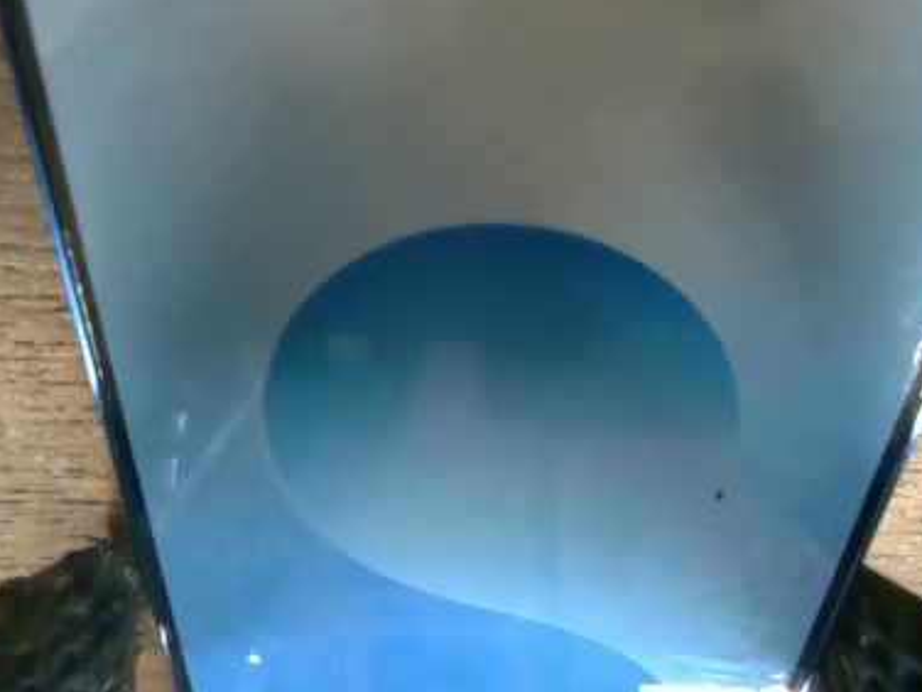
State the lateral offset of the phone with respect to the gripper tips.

Right 0.005 metres.

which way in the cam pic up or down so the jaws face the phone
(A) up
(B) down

A

